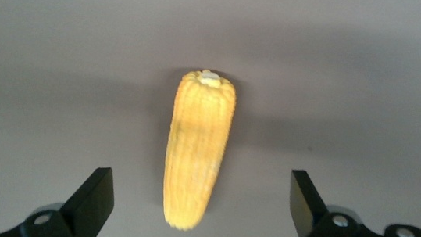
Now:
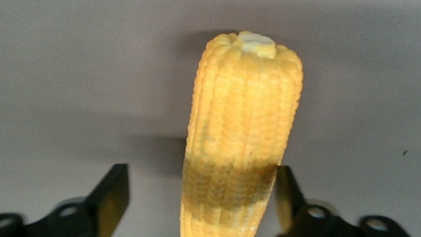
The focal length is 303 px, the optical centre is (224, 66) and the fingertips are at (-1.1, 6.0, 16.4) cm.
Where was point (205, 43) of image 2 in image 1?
[182, 76]
